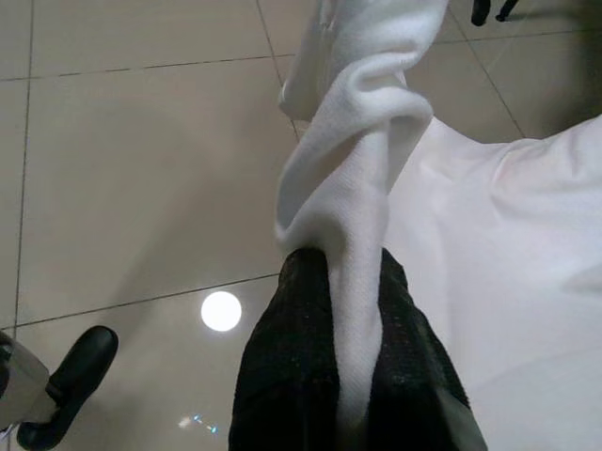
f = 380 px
1. what depth is the surface at 417,35 at
Roughly is fine. Tell me briefly.
It's about 91 mm away.
2. Find the distance between the surface at 190,280 and the camera. Roughly is fine. Tell me briefly.
I'd estimate 694 mm.
3. Is it more than 30 mm from the camera to the surface at 376,130? Write 1 for yes and 0 for no.
1
